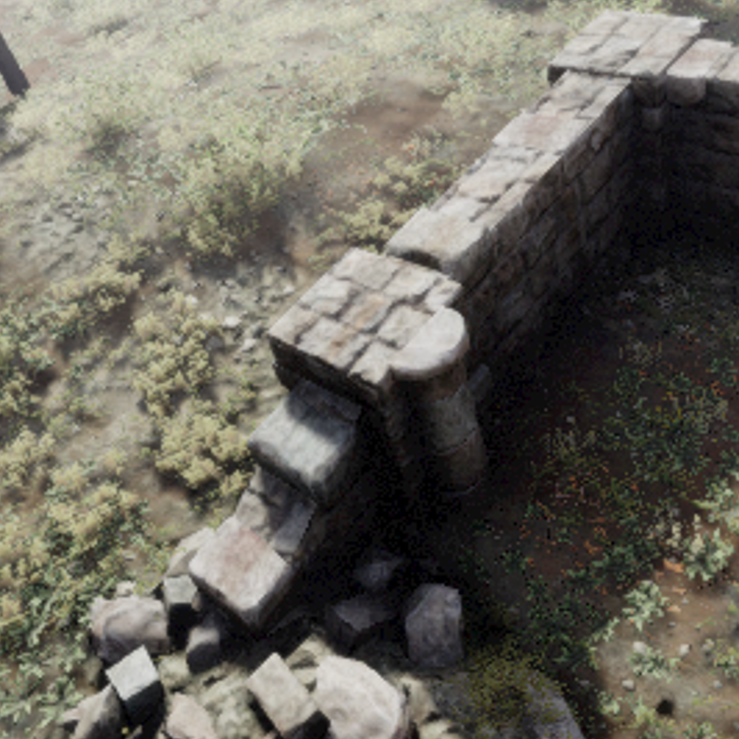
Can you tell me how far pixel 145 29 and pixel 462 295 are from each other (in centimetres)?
1280

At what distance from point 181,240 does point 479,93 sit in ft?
16.4

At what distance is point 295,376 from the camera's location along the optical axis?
8.16 meters

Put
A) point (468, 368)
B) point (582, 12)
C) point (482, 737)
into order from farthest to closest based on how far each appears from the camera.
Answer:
point (582, 12)
point (468, 368)
point (482, 737)

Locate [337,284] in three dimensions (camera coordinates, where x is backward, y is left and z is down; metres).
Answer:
(-8.21, 0.31, -0.83)

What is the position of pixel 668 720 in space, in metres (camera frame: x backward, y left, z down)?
(-7.30, -2.13, 2.46)

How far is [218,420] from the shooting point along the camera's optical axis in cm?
958

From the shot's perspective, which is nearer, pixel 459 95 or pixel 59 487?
pixel 59 487

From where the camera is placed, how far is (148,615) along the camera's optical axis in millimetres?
8131

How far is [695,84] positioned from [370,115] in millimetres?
5035

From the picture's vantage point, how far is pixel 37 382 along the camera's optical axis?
10.6 metres

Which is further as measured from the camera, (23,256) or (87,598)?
(23,256)

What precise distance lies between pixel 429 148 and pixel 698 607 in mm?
6785

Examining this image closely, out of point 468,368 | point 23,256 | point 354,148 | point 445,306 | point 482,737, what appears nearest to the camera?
point 482,737

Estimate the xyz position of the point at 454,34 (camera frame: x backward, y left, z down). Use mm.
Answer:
(-14119, -1401, -5558)

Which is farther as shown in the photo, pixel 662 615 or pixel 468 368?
pixel 468 368

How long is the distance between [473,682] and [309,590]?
151 centimetres

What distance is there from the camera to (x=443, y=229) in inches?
329

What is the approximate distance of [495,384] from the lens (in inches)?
372

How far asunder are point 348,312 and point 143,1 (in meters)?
13.8

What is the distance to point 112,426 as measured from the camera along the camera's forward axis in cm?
1001

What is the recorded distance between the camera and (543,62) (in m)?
13.3

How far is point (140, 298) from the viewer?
441 inches
